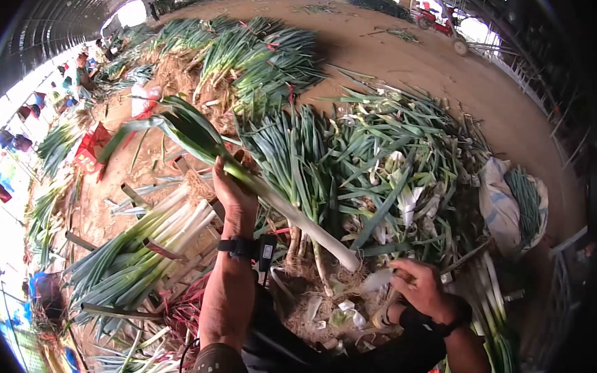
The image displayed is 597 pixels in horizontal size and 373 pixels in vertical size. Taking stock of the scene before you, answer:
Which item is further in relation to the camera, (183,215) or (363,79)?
(363,79)

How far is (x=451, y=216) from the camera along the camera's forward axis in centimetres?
85.3

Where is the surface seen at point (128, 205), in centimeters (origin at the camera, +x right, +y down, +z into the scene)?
(-109.9, 12.1, 100.5)

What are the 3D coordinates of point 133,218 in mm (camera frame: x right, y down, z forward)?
(-991, 192, 947)

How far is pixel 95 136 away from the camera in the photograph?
114.5cm

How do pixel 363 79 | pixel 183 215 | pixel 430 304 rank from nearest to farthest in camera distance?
pixel 430 304, pixel 183 215, pixel 363 79

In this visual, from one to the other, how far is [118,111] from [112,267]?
7.093 feet

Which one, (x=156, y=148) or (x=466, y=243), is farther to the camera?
(x=156, y=148)

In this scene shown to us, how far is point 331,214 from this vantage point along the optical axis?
0.895 m

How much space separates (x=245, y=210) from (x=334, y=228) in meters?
0.599

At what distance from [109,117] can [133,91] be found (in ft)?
2.743

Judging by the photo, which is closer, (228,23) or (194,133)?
(194,133)

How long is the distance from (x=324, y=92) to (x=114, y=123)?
7.250 feet

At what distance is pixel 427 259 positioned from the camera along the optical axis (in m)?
0.792

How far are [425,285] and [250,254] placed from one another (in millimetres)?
318

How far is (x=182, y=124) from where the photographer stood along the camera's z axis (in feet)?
1.358

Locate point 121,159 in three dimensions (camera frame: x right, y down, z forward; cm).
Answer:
(-143.1, -22.4, 121.7)

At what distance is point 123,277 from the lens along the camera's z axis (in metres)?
0.487

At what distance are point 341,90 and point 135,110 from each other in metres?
1.940

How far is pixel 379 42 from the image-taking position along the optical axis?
90.80 inches

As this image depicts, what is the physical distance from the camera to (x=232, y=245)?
1.091ft

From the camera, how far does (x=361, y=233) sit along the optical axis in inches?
32.10

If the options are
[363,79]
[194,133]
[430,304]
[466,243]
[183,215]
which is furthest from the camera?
[363,79]
